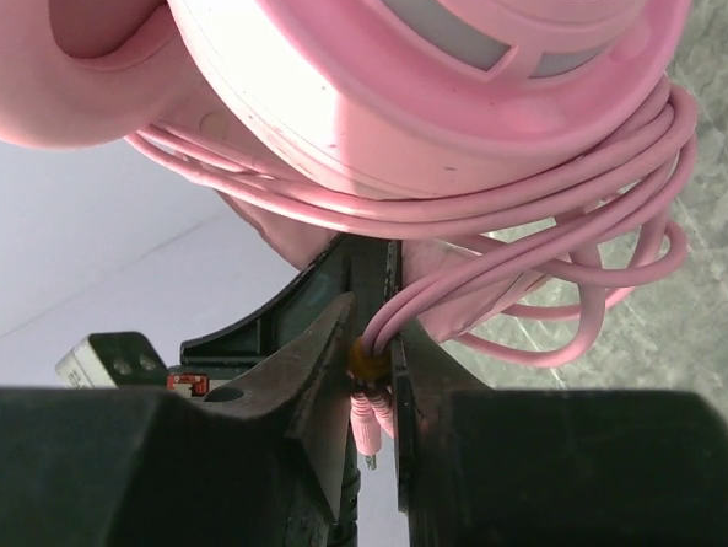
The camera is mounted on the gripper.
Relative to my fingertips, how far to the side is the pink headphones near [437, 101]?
0.5 in right
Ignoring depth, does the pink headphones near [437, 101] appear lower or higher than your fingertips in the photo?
higher
